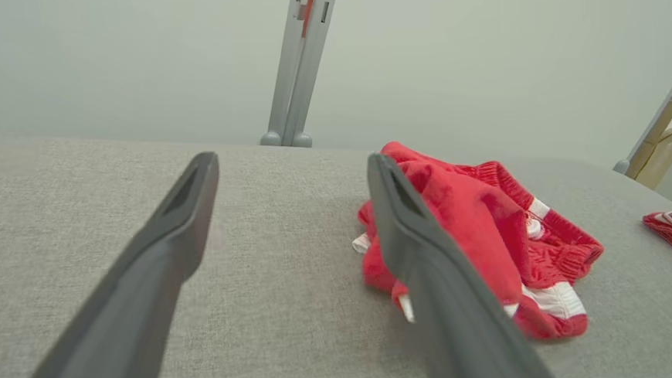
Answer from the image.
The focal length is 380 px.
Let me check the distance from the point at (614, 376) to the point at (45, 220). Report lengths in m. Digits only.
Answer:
0.403
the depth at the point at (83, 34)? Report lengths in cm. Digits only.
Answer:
52.1
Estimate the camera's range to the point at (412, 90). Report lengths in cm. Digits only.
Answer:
78.4
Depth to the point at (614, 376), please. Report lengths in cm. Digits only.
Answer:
28.2
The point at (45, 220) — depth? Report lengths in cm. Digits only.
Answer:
24.6
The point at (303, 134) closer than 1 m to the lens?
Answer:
yes
